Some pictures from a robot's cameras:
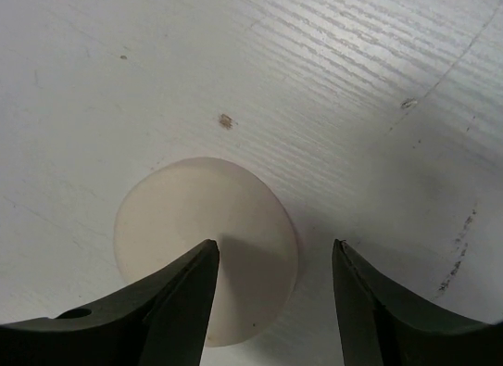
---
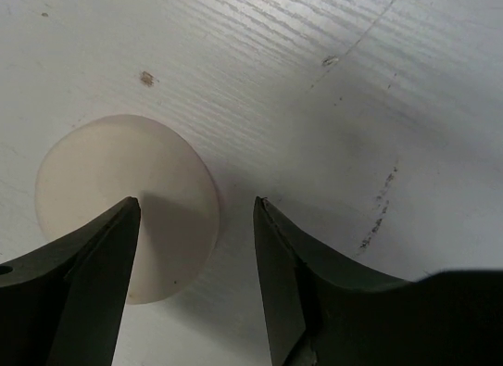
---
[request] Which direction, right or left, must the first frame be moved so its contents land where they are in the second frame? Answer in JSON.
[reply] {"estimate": "left"}
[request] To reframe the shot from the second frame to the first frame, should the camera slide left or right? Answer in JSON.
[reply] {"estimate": "left"}
